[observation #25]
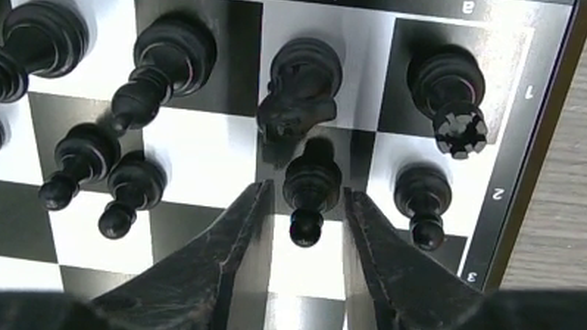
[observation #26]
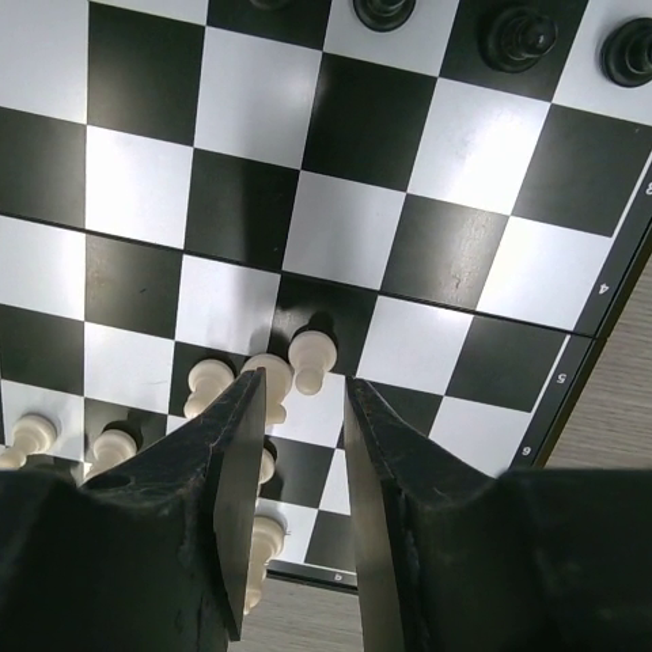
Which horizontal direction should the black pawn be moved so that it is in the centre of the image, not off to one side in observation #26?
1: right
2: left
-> 2
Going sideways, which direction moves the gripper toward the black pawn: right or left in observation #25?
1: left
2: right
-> 1
